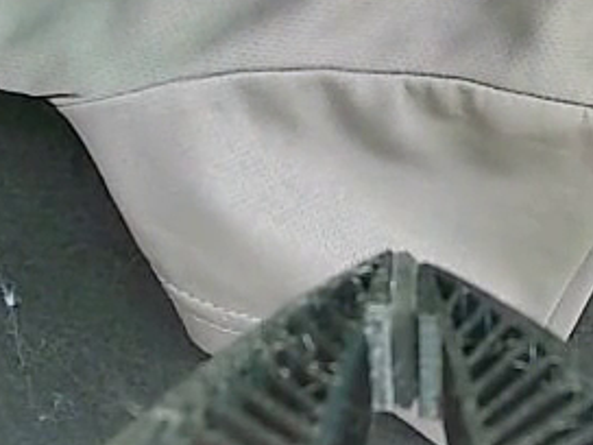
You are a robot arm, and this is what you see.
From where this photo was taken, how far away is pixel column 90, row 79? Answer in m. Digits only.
0.250

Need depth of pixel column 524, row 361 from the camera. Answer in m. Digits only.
0.108

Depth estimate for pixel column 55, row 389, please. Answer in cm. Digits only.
28.1

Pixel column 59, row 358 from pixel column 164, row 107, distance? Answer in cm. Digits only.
7.5

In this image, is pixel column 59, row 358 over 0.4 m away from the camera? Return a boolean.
false

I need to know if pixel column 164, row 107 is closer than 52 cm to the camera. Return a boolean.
true

